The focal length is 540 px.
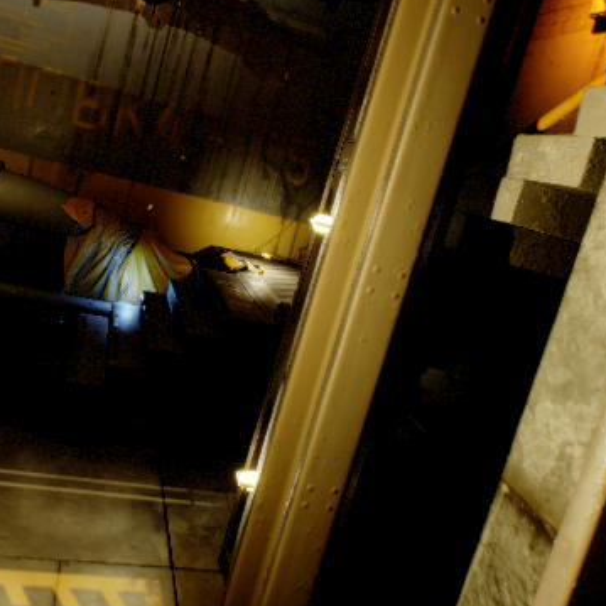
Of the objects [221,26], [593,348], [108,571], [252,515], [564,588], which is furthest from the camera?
[221,26]

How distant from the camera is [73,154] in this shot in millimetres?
8181

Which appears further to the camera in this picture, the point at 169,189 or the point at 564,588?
the point at 169,189

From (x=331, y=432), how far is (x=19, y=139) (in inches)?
298

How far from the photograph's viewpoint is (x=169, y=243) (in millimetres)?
9189

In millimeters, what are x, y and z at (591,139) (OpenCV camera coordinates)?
(1313, -774, 2568)

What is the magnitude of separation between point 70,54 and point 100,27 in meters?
0.65

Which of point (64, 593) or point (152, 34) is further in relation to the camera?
point (152, 34)

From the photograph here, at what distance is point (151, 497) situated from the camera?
459cm

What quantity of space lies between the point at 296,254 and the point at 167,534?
6.37 m

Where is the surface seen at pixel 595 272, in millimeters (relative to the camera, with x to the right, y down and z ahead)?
(1262, -162, 2549)

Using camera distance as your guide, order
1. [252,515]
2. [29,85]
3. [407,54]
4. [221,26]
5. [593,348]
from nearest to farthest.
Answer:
[593,348]
[407,54]
[252,515]
[29,85]
[221,26]

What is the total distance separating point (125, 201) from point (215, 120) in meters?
2.06

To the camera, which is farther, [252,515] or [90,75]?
[90,75]

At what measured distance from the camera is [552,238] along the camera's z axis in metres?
3.53

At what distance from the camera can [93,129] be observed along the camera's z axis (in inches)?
321

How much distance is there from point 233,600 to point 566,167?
118 inches

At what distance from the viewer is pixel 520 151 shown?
9.71ft

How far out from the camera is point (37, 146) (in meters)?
7.96

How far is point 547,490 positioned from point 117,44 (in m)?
8.20

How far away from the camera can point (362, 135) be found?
2793mm

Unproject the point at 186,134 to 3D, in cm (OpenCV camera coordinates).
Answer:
(-198, -288, 866)

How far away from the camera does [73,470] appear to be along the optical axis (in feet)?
14.9
